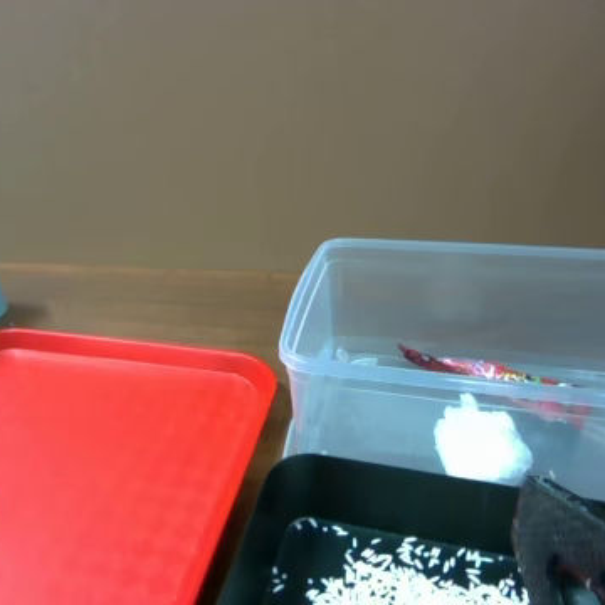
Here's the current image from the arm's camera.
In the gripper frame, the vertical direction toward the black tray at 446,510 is down.
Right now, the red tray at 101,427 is 32.6 cm from the gripper tips.
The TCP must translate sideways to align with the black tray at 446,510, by 10.3 cm right.
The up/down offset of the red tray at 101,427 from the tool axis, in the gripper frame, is 17.7 cm down.
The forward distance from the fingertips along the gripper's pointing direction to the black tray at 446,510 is 14.6 cm.
